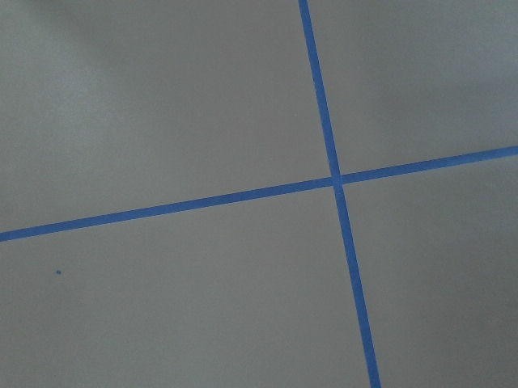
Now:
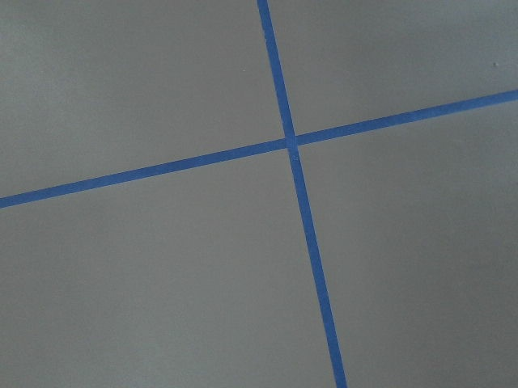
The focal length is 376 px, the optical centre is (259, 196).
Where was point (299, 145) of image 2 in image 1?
[343, 184]
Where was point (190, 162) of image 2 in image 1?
[244, 195]
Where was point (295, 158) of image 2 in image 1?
[340, 194]
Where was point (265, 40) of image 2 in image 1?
[315, 89]
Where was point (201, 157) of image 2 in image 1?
[255, 191]
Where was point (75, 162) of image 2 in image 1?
[141, 191]
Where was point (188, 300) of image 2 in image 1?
[236, 322]
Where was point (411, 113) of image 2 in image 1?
[448, 158]
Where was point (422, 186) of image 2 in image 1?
[458, 225]
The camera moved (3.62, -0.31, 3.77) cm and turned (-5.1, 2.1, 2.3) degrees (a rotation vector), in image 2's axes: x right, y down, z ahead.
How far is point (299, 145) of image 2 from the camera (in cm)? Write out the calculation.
In image 1: (343, 184)
Lens distortion: small
Without the rotation = (343, 184) rotated by (5.1, -2.1, -2.3) degrees = (328, 147)
Parallax in x = 328 - 299 = 29 px
Pixels from centre = 328 - 259 = 69 px
Depth = (focal length · move right - pixels from centre · move ahead) / parallax = (376 · 3.62 - 69 · 3.77) / 29 = (1361.12 - 260.13) / 29 = 1100.99 / 29 = 38.0 cm
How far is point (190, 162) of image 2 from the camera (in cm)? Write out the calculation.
In image 1: (244, 195)
Lens distortion: small
Without the rotation = (244, 195) rotated by (5.1, -2.1, -2.3) degrees = (229, 162)
Parallax in x = 229 - 190 = 39 px
Pixels from centre = 229 - 259 = -30 px
Depth = (focal length · move right - pixels from centre · move ahead) / parallax = (376 · 3.62 - (-30) · 3.77) / 39 = (1361.12 - (-113.1)) / 39 = 1474.22 / 39 = 37.8 cm
